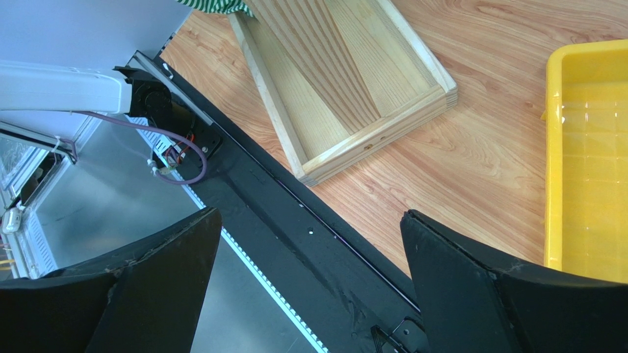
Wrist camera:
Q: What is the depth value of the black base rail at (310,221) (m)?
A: Depth: 0.470m.
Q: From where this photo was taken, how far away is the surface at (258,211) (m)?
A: I'd estimate 0.510m.
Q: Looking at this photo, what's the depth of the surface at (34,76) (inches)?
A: 15.5in.
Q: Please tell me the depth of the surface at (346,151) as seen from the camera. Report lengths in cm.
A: 42.3cm.
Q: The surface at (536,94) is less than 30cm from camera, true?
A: no
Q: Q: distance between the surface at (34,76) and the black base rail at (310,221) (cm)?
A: Close to 40.3cm.
